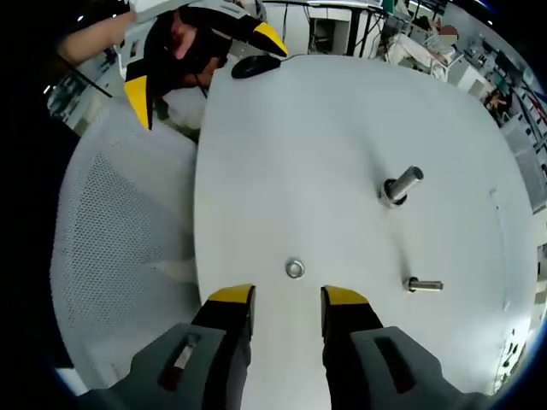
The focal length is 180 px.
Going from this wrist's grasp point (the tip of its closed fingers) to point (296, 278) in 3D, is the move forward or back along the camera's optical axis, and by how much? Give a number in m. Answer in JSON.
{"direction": "forward", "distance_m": 0.048}

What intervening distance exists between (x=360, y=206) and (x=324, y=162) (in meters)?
0.069

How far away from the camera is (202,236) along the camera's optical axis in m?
0.195

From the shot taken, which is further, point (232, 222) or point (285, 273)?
point (232, 222)

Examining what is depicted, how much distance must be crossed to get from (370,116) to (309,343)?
1.071 ft

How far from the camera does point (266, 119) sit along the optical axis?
24.8 cm

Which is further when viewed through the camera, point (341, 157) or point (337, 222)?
point (341, 157)

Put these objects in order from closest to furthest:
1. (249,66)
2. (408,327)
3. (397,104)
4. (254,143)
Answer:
(408,327) < (254,143) < (397,104) < (249,66)

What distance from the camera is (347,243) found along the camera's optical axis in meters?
0.181

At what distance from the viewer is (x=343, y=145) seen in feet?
0.733

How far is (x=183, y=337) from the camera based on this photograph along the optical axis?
0.051 m

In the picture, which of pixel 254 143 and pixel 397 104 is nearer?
pixel 254 143

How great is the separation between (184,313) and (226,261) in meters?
0.089

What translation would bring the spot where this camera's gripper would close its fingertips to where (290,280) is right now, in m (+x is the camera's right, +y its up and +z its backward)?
(0.007, -0.011, -0.048)

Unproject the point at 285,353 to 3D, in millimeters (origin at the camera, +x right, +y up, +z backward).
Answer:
(7, -151, -146)

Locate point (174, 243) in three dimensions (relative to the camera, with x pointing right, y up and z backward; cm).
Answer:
(-12.5, -4.2, -18.8)

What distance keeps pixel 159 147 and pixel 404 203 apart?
0.325 meters

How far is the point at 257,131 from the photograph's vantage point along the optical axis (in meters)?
0.240

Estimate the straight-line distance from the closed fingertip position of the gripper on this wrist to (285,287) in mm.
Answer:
49

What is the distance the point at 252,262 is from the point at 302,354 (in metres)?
0.115

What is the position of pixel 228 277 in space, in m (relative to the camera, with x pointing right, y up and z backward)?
(-0.054, -0.073, -0.178)

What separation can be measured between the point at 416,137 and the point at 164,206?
392 mm

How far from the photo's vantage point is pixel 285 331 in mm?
154

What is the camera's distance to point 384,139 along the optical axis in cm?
22.5

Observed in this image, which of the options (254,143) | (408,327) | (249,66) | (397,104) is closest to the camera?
(408,327)

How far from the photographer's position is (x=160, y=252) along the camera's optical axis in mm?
171

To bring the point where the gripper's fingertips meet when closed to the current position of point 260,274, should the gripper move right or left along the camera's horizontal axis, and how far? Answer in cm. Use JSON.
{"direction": "left", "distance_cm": 2.4}
